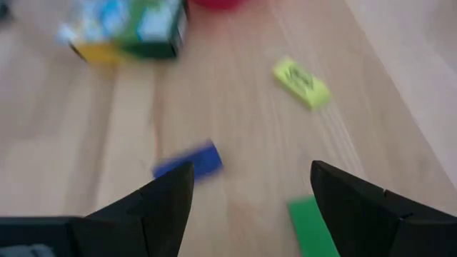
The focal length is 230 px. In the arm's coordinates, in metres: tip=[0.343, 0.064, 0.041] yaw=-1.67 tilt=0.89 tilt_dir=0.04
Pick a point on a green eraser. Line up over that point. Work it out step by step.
Green eraser: pixel (318, 246)
Going straight down, the gripper lands at: (257, 195)
Offset right in the picture ≈ 0.033 m
Offset up in the picture ≈ -0.031 m
Picture right, in the arm's axes = (cos(yaw), sin(yaw)) = (cos(-1.67), sin(-1.67)) = (-0.099, -0.995)
Picture up, in the arm's axes = (-sin(yaw), cos(yaw)) = (0.995, -0.099)
Move = offset right · picture right + offset up · picture up = 0.033 · (-0.099, -0.995) + (-0.031) · (0.995, -0.099) = (-0.034, -0.030) m
Target = tip + move = (0.343, 0.064) + (-0.034, -0.030) = (0.309, 0.034) m
Length of the move = √((-0.034)² + (-0.030)²) = 0.045 m
Lined up already (within 0.02 m)? 0.045 ≥ 0.02, so no
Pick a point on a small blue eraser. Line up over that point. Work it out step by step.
Small blue eraser: pixel (203, 156)
Going straight down, the gripper lands at: (257, 195)
Offset right in the picture ≈ -0.037 m
Offset up in the picture ≈ 0.026 m
Picture right, in the arm's axes = (cos(yaw), sin(yaw)) = (cos(-1.67), sin(-1.67)) = (-0.099, -0.995)
Picture up, in the arm's axes = (-sin(yaw), cos(yaw)) = (0.995, -0.099)
Move = offset right · picture right + offset up · picture up = -0.037 · (-0.099, -0.995) + 0.026 · (0.995, -0.099) = (0.030, 0.034) m
Target = tip + move = (0.343, 0.064) + (0.030, 0.034) = (0.373, 0.098) m
Length of the move = √(0.030² + 0.034²) = 0.045 m
Lined up already (within 0.02 m)? 0.045 ≥ 0.02, so no
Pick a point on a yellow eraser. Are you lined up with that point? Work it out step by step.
Yellow eraser: pixel (307, 86)
Going straight down, the gripper lands at: (257, 195)
Offset right in the picture ≈ 0.043 m
Offset up in the picture ≈ 0.081 m
Picture right, in the arm's axes = (cos(yaw), sin(yaw)) = (cos(-1.67), sin(-1.67)) = (-0.099, -0.995)
Picture up, in the arm's axes = (-sin(yaw), cos(yaw)) = (0.995, -0.099)
Move = offset right · picture right + offset up · picture up = 0.043 · (-0.099, -0.995) + 0.081 · (0.995, -0.099) = (0.076, -0.051) m
Target = tip + move = (0.343, 0.064) + (0.076, -0.051) = (0.419, 0.013) m
Length of the move = √(0.076² + (-0.051)²) = 0.092 m
Lined up (within 0.02 m)? 0.092 ≥ 0.02, so no
